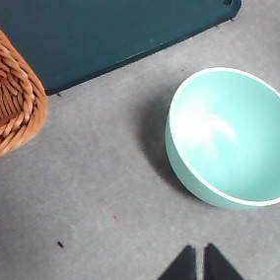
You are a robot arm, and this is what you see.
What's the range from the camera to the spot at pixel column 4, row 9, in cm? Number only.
39.2
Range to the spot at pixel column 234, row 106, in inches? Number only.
15.7
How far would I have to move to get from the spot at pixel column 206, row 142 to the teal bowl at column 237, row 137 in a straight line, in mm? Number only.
31
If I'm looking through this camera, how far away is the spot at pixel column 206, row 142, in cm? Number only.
39.5
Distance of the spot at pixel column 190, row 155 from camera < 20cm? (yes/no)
no
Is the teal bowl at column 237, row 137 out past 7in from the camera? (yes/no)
yes
